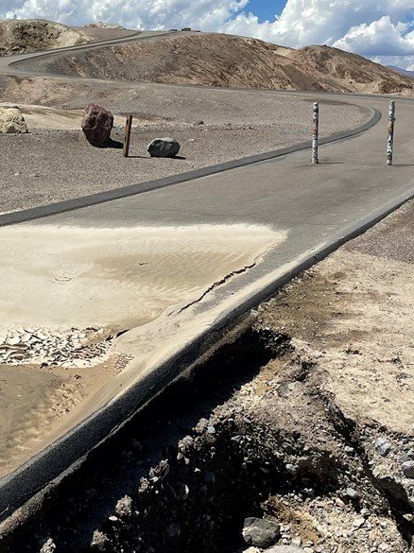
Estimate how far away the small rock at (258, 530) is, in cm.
471.5
